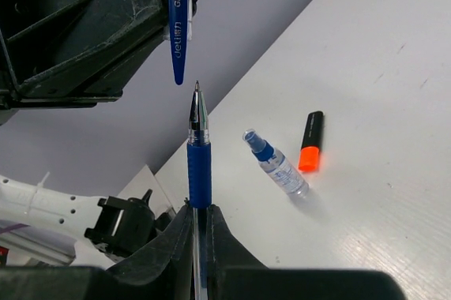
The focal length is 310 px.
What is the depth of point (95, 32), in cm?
12.2
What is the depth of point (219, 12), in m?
0.660
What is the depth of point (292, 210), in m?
0.421
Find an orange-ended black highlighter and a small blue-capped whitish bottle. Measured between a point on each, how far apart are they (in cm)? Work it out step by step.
Orange-ended black highlighter: pixel (312, 139), depth ≈ 44.7 cm
Small blue-capped whitish bottle: pixel (273, 161), depth ≈ 37.4 cm
Offset across the image ≈ 7.8 cm
Depth offset = 44.7 − 37.4 = 7.3 cm
Straight-line distance = √(offset across the image² + depth offset²) = √(7.8² + 7.3²) = 10.7 cm
